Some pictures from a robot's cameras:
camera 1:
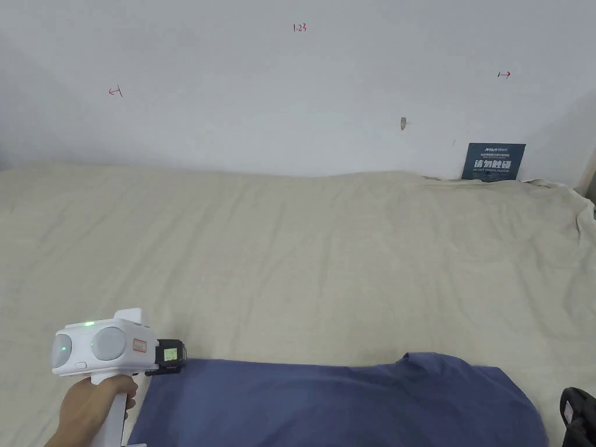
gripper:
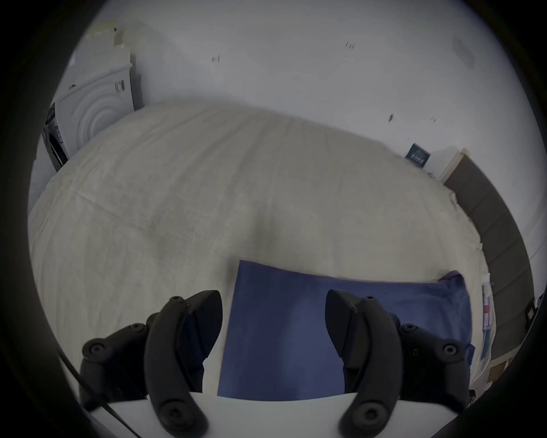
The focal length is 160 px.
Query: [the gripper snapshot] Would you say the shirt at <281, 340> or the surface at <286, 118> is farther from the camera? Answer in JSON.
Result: {"estimate": "surface at <286, 118>"}
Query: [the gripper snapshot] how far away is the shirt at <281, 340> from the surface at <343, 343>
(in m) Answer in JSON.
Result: {"estimate_m": 0.115}
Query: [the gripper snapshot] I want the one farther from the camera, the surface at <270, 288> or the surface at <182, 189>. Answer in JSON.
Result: {"estimate": "surface at <182, 189>"}
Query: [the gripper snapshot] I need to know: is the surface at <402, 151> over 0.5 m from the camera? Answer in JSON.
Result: {"estimate": true}
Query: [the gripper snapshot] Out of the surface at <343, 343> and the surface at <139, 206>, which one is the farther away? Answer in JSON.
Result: {"estimate": "surface at <139, 206>"}
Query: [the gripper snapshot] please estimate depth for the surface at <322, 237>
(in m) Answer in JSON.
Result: {"estimate_m": 0.250}
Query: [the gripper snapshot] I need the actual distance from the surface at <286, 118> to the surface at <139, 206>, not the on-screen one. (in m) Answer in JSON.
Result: {"estimate_m": 0.646}
